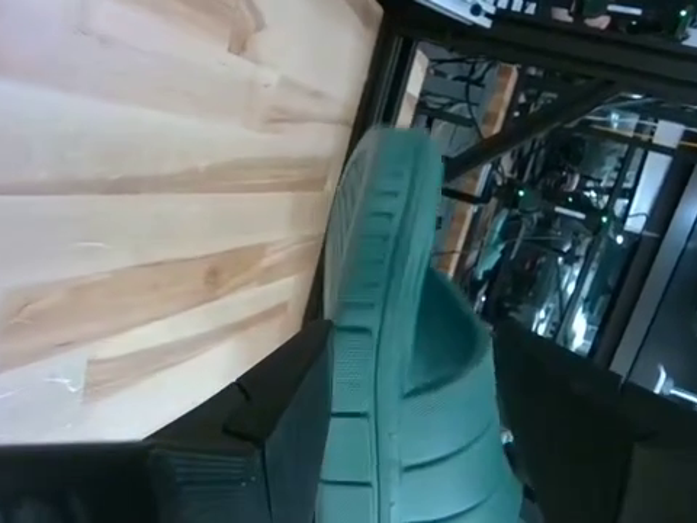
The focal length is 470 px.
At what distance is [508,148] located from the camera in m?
0.44

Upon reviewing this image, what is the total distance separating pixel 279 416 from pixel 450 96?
1489 mm

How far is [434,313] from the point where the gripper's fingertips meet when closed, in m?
0.03

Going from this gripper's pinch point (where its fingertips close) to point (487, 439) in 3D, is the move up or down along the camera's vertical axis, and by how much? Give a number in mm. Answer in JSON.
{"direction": "down", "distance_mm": 36}

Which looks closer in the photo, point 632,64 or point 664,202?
point 632,64

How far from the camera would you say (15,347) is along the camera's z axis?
0.768ft

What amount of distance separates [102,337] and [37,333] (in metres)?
0.04

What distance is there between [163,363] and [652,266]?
173.26 inches

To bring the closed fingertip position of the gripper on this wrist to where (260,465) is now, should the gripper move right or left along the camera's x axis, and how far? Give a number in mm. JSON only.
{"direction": "left", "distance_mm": 28}

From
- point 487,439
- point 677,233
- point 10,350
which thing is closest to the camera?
point 487,439

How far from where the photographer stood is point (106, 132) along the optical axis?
0.24 m

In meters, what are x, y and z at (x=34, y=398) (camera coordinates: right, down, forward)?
(-0.162, 0.071, 0.254)

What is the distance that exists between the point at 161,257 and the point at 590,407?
28.0cm

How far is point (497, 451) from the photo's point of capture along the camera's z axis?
0.14 meters

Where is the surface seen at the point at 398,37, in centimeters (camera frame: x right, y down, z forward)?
(5.0, -22.2, 46.3)

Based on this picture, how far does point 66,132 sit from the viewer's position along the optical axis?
219mm

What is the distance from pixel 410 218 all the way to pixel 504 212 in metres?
1.57

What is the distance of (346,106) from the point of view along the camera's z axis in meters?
0.46

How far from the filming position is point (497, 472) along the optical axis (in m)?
0.14

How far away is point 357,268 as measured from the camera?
0.404ft

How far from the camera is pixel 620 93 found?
394mm

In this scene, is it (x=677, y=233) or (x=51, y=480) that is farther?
(x=677, y=233)

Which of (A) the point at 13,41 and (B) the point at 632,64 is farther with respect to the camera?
(B) the point at 632,64

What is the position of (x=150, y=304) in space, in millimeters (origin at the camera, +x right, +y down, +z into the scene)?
(-125, 27, 308)

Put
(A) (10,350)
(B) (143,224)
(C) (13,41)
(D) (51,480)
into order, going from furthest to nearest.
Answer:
(B) (143,224)
(A) (10,350)
(C) (13,41)
(D) (51,480)

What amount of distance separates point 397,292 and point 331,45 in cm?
33.4

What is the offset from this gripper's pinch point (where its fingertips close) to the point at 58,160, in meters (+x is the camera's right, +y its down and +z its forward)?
(-0.148, -0.063, 0.113)
